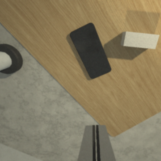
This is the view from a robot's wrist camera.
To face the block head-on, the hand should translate 125 mm right and 60 mm up.
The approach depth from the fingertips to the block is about 243 mm.
